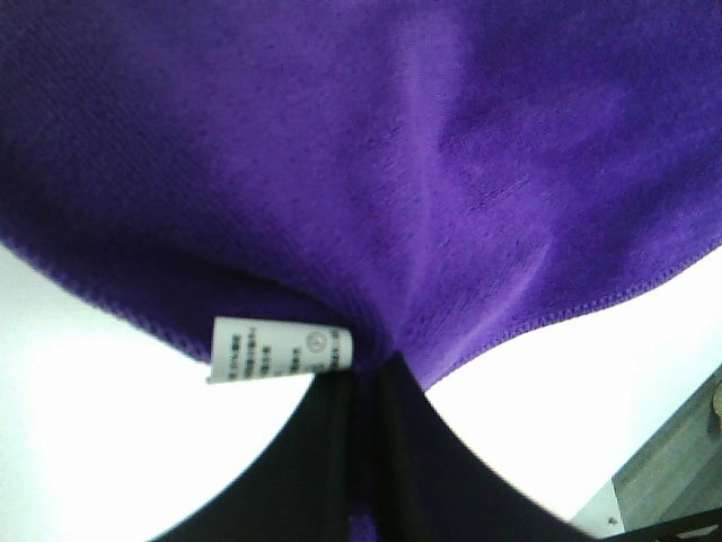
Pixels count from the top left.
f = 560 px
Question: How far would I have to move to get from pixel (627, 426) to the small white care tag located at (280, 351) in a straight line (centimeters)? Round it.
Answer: Roughly 27 cm

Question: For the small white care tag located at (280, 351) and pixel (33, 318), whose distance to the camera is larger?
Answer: Pixel (33, 318)

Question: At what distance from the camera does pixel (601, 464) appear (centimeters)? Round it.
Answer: Roughly 30 cm

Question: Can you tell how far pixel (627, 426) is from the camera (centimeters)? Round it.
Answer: Roughly 30 cm

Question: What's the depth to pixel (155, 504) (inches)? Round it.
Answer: Roughly 7 in

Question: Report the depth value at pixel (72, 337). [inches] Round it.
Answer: Roughly 6 in

